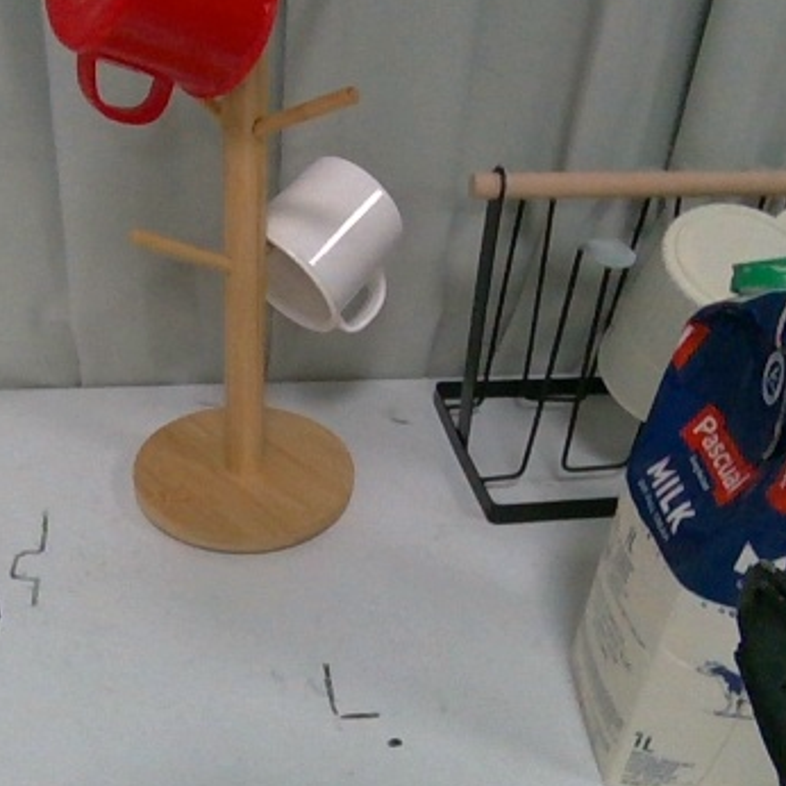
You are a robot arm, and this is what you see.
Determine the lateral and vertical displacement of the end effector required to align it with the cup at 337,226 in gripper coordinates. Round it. Go 3 cm right and 9 cm down.
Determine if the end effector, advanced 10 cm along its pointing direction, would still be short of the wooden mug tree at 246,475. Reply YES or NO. YES
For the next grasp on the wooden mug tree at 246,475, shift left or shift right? Should be left.
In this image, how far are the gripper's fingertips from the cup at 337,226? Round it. Around 37 cm, I'd say.
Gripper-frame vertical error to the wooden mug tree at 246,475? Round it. It's 23 cm down in the gripper's frame.
